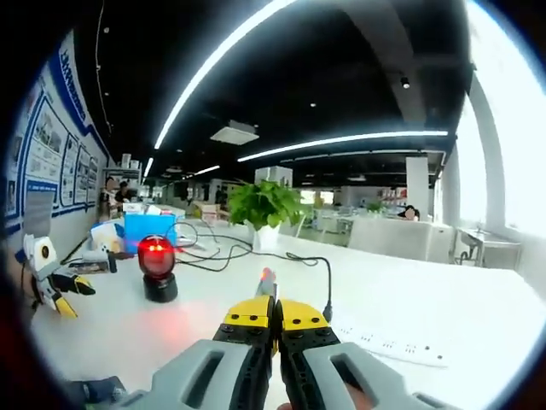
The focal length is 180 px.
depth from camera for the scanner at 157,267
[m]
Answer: 0.286 meters
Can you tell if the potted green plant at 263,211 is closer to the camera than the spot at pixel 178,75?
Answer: Yes
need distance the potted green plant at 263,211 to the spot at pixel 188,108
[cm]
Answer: 340.6 centimeters
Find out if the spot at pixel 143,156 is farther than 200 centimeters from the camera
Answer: Yes
